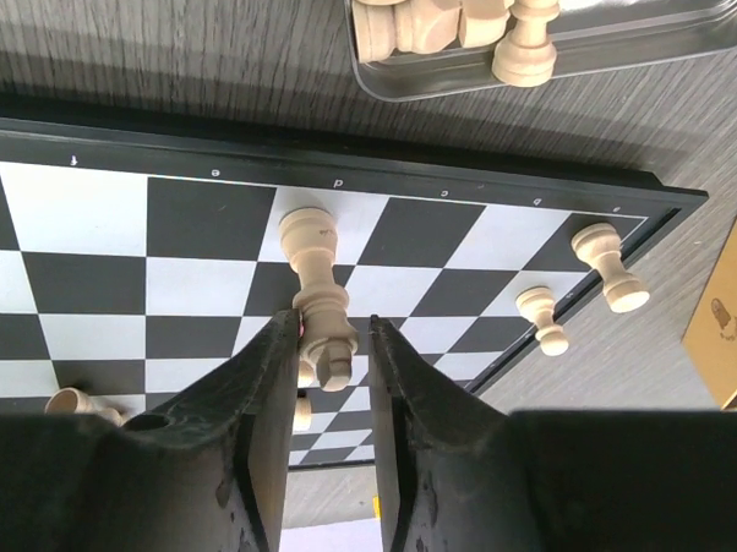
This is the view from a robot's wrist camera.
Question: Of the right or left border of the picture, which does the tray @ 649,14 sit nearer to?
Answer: right

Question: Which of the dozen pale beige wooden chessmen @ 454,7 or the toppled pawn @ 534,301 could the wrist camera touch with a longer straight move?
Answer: the toppled pawn

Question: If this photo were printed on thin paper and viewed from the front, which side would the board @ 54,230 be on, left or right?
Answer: left

